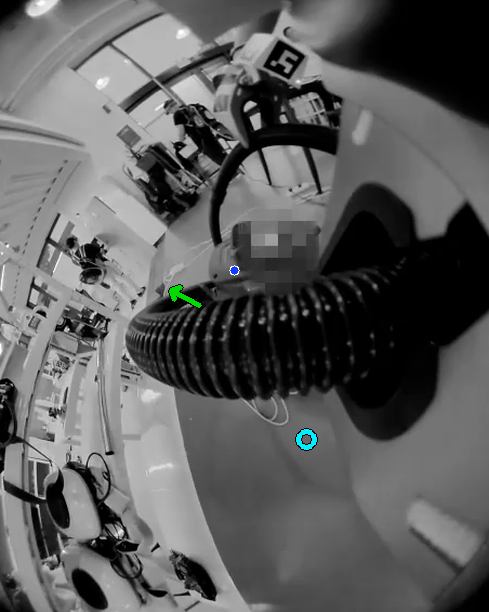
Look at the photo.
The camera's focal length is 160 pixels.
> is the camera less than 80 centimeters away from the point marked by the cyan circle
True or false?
True
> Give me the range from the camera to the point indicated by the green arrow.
Approximately 144.1 centimeters
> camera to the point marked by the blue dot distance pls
Approximately 34.5 centimeters
